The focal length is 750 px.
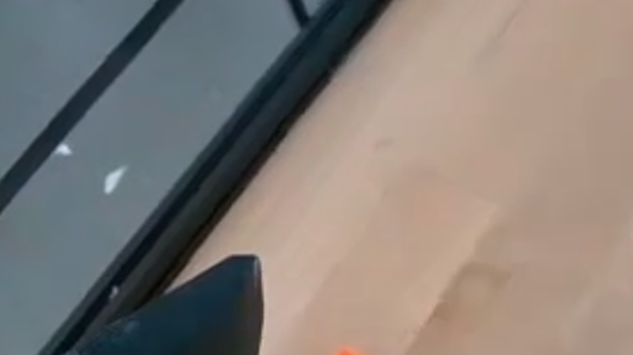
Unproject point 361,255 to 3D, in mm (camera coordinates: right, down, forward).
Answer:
(20, 33, 317)

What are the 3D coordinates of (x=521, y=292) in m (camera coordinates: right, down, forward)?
(0.080, 0.045, 0.284)

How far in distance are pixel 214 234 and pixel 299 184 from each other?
0.046 metres

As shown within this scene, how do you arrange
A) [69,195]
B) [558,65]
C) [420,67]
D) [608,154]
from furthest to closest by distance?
[69,195] → [420,67] → [558,65] → [608,154]

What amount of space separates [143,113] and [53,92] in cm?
28.2

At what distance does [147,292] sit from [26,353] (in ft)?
4.034

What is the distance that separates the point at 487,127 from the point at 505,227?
0.164 ft

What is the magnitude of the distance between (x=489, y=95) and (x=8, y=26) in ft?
6.156

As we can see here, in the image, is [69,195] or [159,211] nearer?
[159,211]

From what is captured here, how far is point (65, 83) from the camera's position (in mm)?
1776

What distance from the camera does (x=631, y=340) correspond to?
26.0 centimetres

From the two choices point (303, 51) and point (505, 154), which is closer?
point (505, 154)

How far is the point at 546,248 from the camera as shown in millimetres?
288

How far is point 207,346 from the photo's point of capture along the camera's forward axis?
83 millimetres

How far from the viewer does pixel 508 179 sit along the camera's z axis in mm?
308

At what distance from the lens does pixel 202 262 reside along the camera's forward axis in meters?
0.344

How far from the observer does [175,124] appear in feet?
5.193

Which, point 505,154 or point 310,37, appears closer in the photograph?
point 505,154

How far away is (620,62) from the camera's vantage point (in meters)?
0.314

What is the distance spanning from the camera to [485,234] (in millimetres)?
301

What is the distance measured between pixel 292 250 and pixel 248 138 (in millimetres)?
58

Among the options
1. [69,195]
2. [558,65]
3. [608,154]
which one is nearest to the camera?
[608,154]

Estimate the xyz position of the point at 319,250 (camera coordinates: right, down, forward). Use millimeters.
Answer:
(2, 32, 325)
